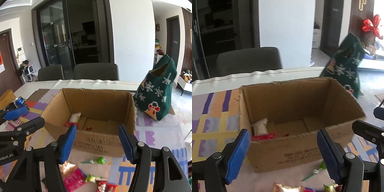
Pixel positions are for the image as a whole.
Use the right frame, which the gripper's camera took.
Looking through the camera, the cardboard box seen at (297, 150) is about 20.6 cm away.
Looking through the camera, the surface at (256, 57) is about 65.3 cm away.
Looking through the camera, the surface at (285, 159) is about 22.2 cm away.
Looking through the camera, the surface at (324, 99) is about 35.2 cm away.
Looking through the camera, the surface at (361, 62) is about 210.9 cm away.
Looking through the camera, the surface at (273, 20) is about 113.9 cm away.
